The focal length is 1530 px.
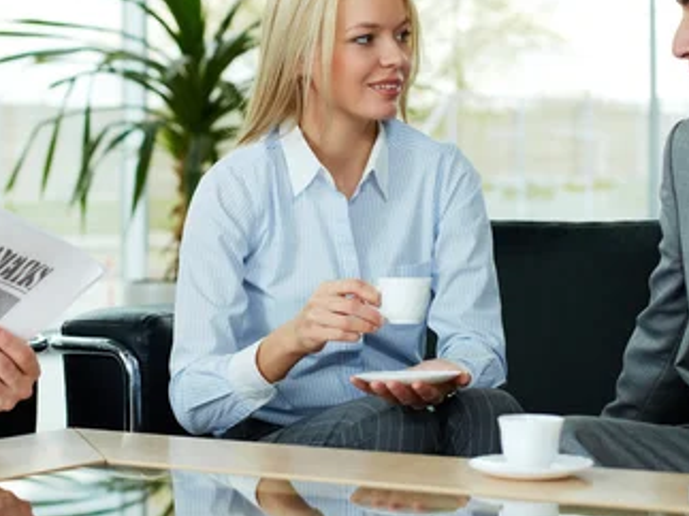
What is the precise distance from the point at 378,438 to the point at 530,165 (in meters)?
5.31

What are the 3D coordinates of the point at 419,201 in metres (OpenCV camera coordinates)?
(0.12, -0.09, 2.56)

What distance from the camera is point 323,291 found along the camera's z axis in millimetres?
2041

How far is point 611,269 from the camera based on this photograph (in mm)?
2873

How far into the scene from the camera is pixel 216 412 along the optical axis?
2.31 meters

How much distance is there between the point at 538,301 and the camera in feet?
9.45

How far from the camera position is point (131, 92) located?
6.66 metres

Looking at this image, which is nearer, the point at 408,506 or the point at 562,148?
the point at 408,506

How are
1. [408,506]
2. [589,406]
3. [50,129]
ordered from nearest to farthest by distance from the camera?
[408,506] < [589,406] < [50,129]

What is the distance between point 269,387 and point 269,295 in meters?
0.25

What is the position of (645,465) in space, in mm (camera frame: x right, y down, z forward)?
(448, 310, 2324)

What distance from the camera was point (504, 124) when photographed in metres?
7.28

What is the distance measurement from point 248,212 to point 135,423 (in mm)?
413

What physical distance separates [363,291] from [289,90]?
2.31 feet

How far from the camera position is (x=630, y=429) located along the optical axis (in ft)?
7.73

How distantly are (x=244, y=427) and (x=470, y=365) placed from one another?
0.37m

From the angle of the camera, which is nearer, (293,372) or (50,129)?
(293,372)

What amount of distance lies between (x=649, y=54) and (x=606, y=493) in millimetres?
5942

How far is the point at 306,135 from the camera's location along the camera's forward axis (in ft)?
8.65

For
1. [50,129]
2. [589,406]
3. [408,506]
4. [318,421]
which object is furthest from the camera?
[50,129]

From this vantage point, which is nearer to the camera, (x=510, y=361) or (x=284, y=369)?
(x=284, y=369)

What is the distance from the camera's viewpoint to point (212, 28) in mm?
6977

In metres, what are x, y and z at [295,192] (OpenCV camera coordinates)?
(-0.08, -0.11, 2.52)
